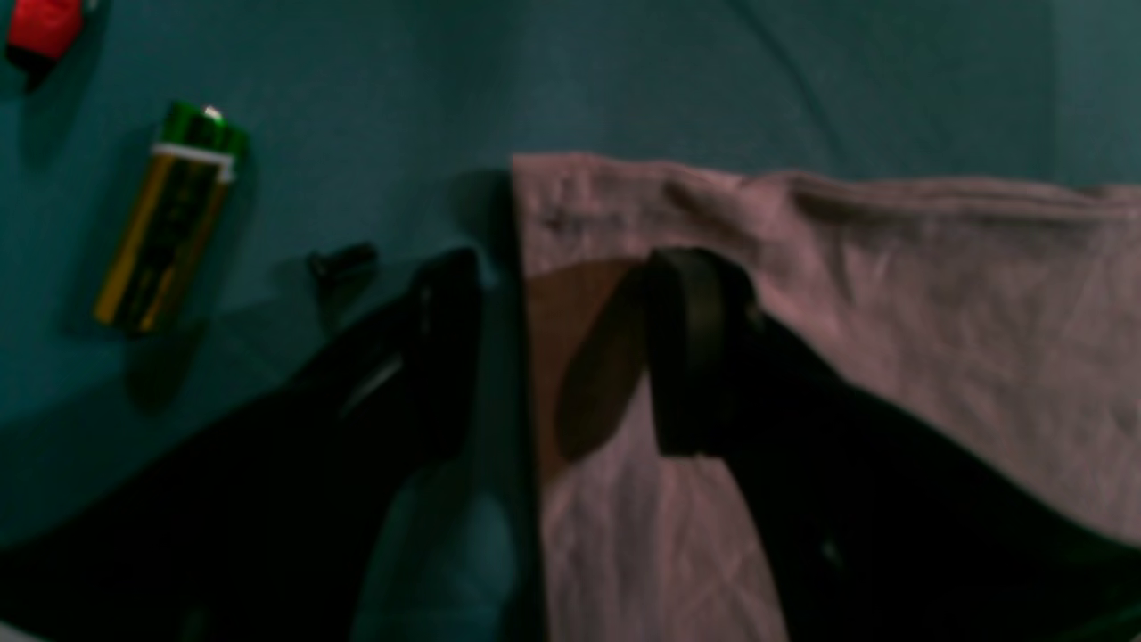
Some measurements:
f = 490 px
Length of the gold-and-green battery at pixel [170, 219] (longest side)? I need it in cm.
approx. 5.3 centimetres
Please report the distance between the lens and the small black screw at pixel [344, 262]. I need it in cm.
approx. 11.0 centimetres
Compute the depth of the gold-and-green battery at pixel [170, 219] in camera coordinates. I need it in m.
approx. 0.104 metres
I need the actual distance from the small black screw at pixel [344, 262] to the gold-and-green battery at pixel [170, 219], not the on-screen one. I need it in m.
approx. 0.037 metres
